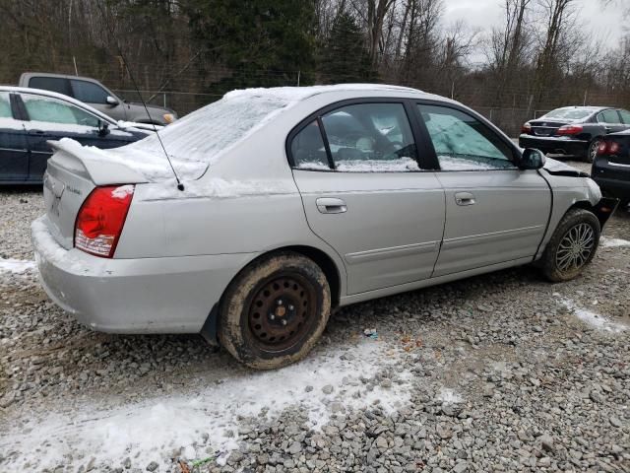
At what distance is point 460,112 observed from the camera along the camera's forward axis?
362 centimetres

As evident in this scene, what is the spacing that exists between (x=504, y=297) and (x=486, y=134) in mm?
1360

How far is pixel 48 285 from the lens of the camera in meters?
2.64

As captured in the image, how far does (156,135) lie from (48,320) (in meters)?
1.47

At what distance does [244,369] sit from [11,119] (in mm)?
5834

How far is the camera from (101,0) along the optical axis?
19.6m

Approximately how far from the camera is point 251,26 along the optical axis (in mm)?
17688

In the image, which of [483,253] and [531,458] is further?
[483,253]

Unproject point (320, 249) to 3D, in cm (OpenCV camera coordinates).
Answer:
(3, 8, 281)

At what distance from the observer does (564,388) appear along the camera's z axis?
2.82 m

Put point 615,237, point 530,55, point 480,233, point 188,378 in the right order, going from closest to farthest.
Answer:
1. point 188,378
2. point 480,233
3. point 615,237
4. point 530,55

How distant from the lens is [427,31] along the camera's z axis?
30.2m

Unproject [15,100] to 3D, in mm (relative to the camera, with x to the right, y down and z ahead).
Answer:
(-4151, -1888, 6715)

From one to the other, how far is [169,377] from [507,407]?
1.88 meters

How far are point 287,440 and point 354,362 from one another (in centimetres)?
79

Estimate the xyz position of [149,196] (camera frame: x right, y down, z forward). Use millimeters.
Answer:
(-800, -192, 2340)

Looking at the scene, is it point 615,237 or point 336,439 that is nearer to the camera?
point 336,439

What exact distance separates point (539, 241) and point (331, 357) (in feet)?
7.26

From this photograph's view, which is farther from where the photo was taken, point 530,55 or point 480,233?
point 530,55

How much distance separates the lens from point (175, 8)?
736 inches

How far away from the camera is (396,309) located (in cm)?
374

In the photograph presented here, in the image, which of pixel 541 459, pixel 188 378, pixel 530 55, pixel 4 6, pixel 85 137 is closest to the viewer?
pixel 541 459

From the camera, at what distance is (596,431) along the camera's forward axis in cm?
248
